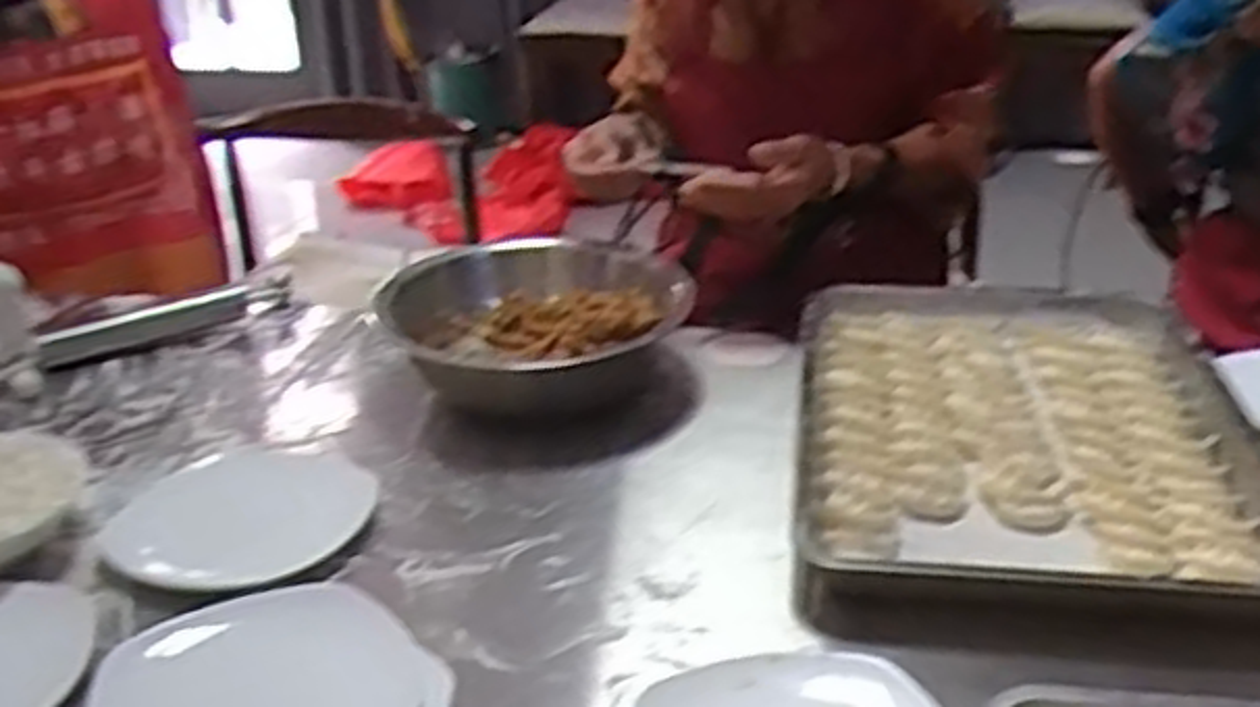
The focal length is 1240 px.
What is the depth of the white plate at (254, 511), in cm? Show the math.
Edge pixels: (94, 540), (379, 493)
True span ≈ 22.0 cm
Span in the image = √((379 − 94)² + (540 − 493)²) = 289 px
Distance = focal length × true span ÷ span in the image = 1240 × 22.0 ÷ 289 = 94.4 cm
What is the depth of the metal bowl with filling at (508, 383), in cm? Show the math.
Edge pixels: (369, 305), (694, 305)
True span ≈ 30.7 cm
Span in the image = 694 − 369 = 325 px
Distance = focal length × true span ÷ span in the image = 1240 × 30.7 ÷ 325 = 117.1 cm
